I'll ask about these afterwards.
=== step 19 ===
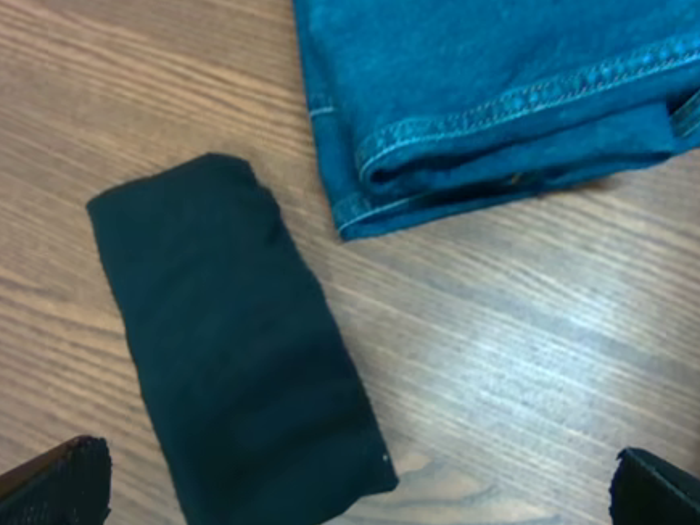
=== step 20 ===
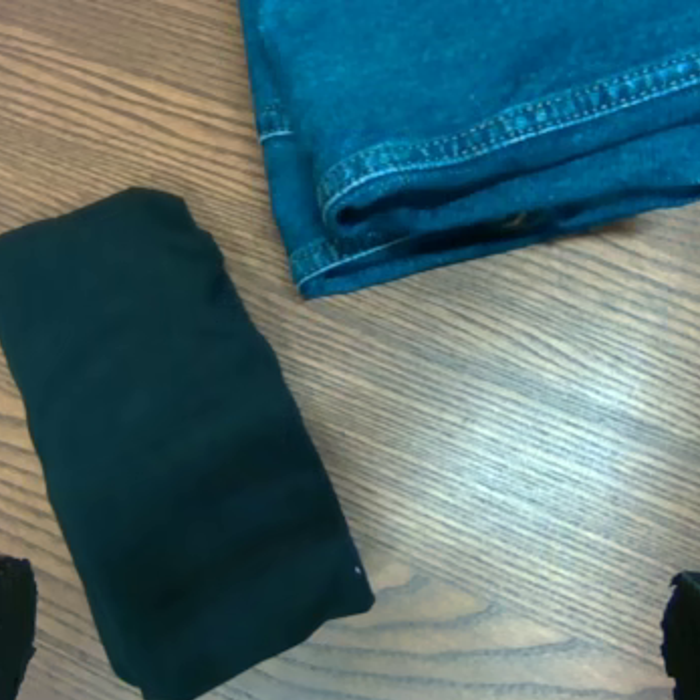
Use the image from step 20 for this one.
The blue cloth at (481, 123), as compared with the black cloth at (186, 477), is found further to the right in the image.
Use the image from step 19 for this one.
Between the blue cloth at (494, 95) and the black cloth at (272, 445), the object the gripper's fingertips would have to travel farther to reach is the blue cloth.
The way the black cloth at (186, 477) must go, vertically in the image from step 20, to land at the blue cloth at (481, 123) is up.
